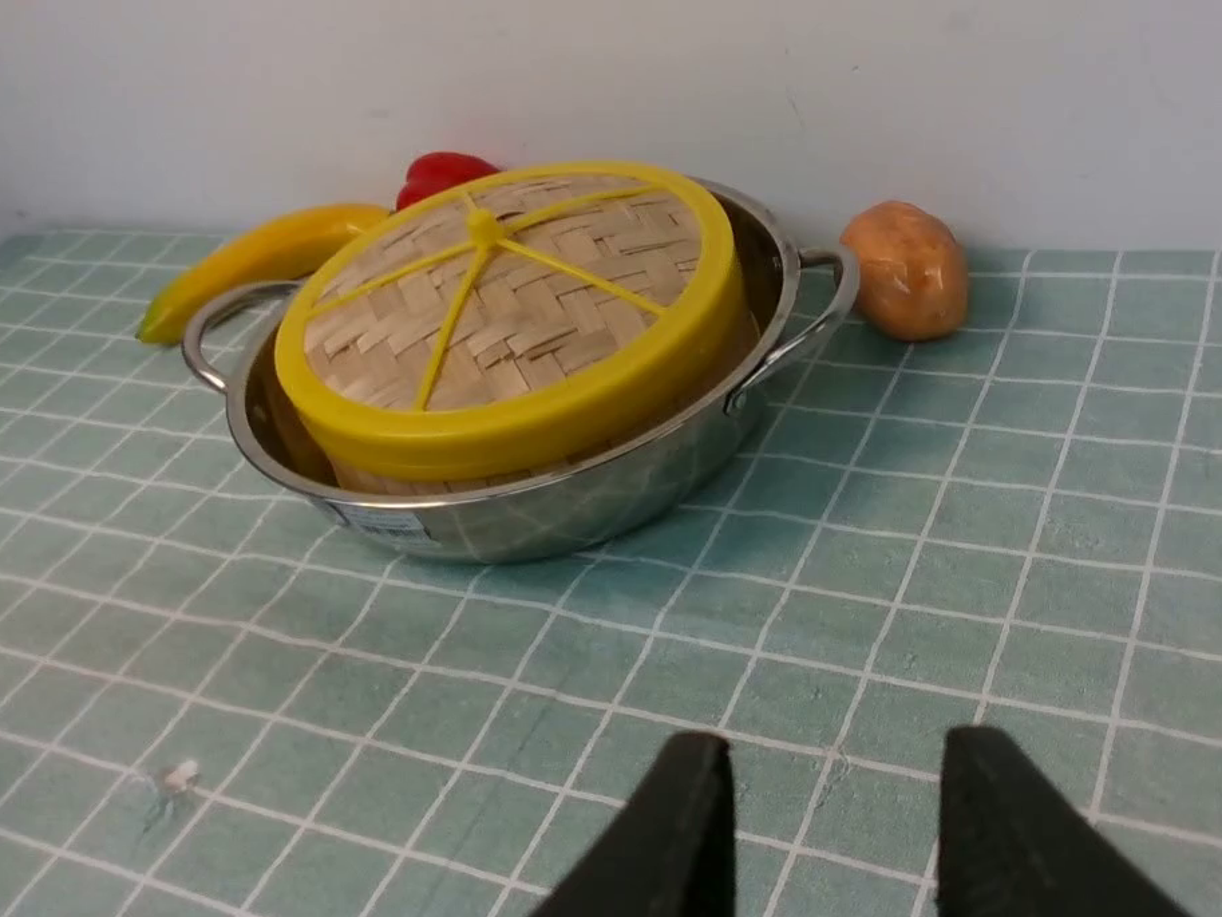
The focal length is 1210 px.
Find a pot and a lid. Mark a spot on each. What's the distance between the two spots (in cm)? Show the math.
Pot: at (541, 517), depth: about 50.5 cm
Lid: at (511, 319), depth: about 53.1 cm
Difference in the image plane: about 8.8 cm
Depth difference = 53.1 - 50.5 = 2.6 cm
Distance = sqrt(difference in the image plane^2 + depth difference^2) = sqrt(8.8^2 + 2.6^2) = 9.2 cm
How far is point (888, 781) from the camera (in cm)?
43.2
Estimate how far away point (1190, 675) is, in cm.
43.9
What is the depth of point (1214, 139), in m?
0.590
